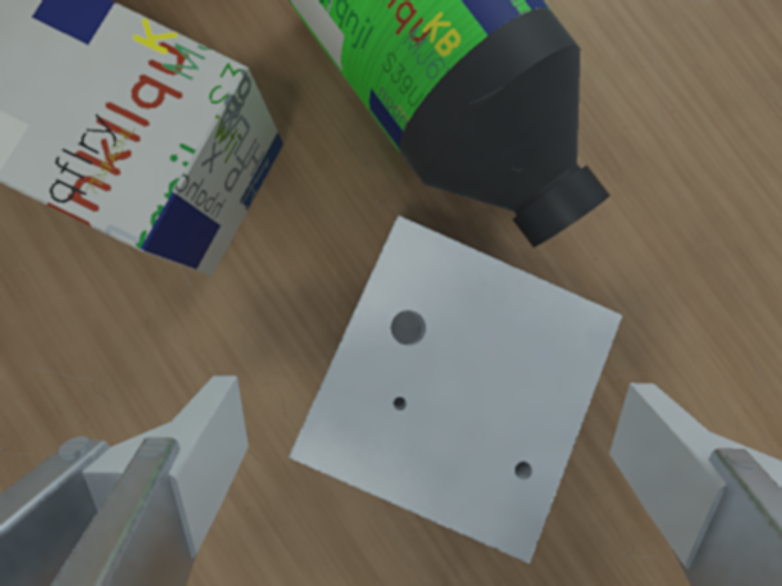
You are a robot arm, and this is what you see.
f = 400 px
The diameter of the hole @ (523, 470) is 0.6 cm.
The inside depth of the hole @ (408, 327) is 1.2 cm.
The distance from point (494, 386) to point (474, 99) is 8.8 cm.
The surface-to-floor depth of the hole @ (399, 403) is 0.7 cm.
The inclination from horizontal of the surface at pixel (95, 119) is 0°.
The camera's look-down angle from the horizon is 84°.
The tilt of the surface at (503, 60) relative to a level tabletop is 11°.
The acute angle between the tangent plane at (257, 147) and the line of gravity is 0°.
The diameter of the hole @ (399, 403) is 0.4 cm.
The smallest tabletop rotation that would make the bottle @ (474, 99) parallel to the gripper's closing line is 53°.
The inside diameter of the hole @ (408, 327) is 1.2 cm.
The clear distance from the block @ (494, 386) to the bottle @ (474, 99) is 1.2 cm.
